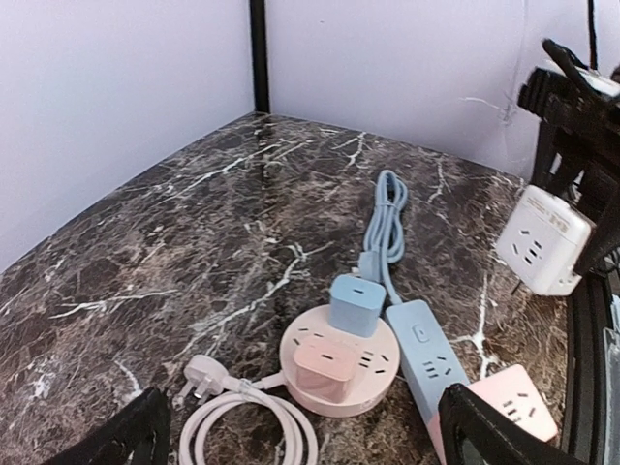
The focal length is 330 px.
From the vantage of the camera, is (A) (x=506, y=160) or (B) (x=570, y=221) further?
(A) (x=506, y=160)

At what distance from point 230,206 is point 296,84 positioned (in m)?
0.465

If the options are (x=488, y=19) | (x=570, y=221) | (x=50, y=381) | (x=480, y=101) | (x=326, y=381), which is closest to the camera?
(x=570, y=221)

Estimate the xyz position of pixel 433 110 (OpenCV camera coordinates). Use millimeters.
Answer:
(284, -265, 646)

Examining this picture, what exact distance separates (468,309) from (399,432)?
0.159 meters

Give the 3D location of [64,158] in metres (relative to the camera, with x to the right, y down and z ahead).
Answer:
(-0.390, -0.124, 0.440)

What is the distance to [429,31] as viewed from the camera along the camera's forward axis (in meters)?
0.553

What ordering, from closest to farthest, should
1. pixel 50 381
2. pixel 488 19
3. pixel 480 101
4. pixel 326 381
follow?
pixel 326 381, pixel 50 381, pixel 488 19, pixel 480 101

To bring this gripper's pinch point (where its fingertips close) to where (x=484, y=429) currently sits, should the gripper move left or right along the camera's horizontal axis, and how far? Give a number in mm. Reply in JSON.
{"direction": "right", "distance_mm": 44}

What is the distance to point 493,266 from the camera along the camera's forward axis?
370 millimetres

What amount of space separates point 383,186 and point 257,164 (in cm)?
23.6

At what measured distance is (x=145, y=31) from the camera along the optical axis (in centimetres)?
48.4

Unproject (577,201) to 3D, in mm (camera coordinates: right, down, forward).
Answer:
(183, -22, 167)

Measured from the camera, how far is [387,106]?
0.694 metres

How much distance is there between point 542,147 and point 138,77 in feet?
2.014

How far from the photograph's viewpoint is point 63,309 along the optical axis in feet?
1.051

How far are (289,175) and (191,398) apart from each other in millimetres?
379

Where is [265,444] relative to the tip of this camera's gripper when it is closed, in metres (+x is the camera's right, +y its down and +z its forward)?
(-0.031, 0.112, 0.134)

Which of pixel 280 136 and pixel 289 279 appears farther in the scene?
pixel 280 136

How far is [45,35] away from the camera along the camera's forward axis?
32.9cm

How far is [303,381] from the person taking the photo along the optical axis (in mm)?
224

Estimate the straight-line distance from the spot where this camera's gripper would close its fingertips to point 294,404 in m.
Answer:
0.183

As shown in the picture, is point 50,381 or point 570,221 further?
point 50,381

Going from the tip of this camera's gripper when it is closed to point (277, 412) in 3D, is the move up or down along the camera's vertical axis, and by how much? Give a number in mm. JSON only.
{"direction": "down", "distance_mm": 84}

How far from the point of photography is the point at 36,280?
35.4 centimetres

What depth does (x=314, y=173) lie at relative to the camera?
1.778 feet

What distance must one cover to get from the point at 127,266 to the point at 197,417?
0.229 m
